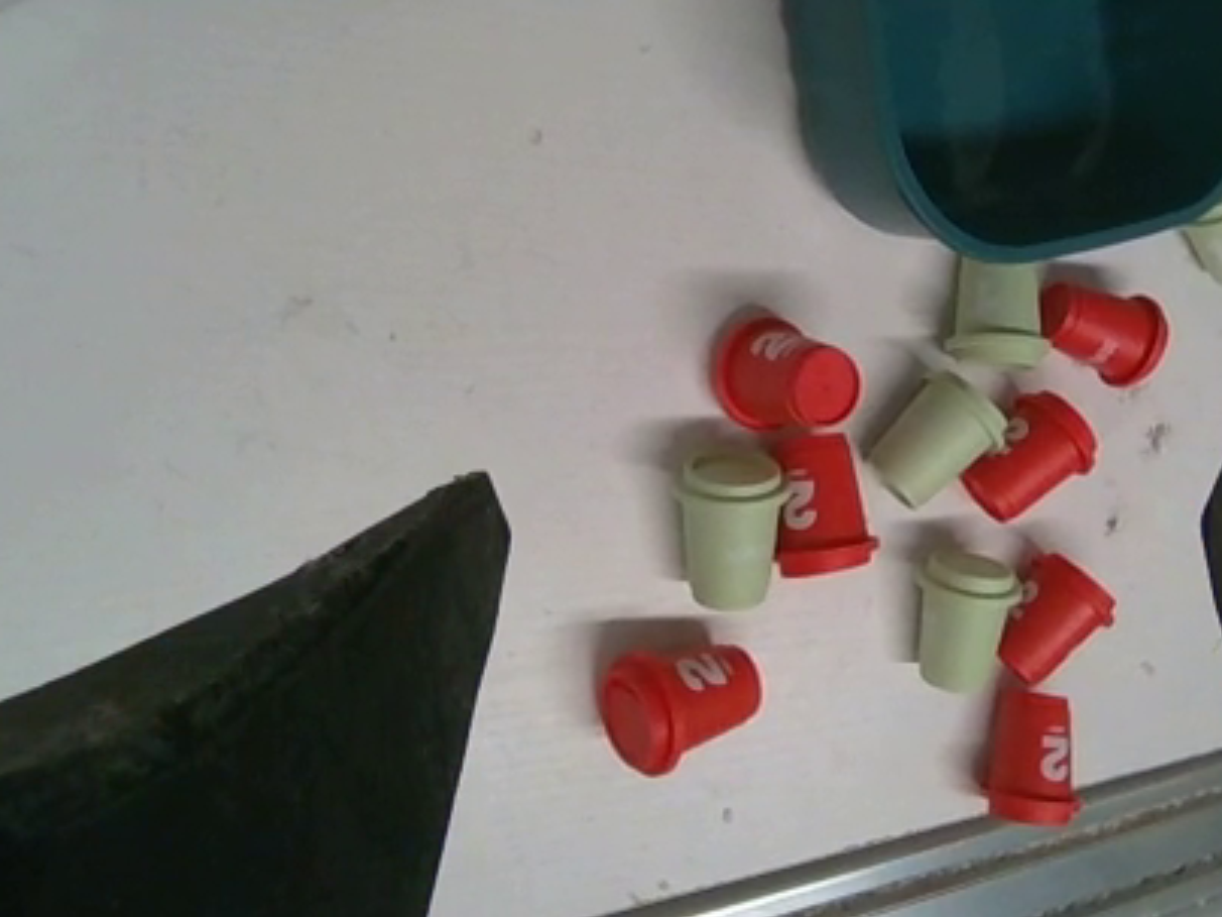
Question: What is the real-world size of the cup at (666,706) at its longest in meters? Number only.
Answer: 0.049

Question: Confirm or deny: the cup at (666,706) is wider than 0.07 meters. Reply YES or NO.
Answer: NO.

